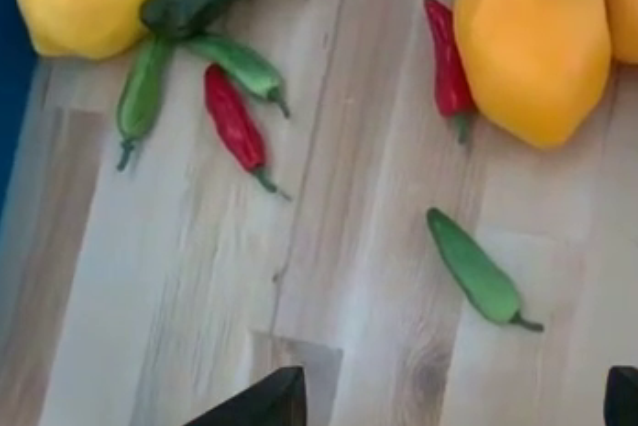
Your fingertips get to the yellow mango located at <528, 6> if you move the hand 3.2 centimetres right, 7.9 centimetres up and 12.3 centimetres forward.
